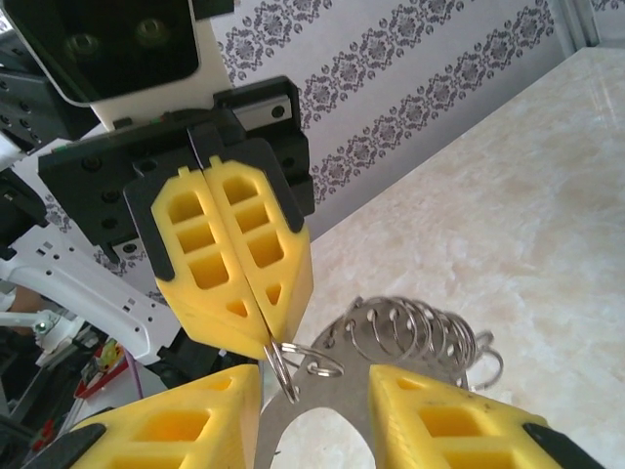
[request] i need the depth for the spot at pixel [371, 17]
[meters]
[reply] 0.634
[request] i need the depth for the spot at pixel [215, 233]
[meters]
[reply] 0.123
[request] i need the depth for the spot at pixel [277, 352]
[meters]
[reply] 0.116
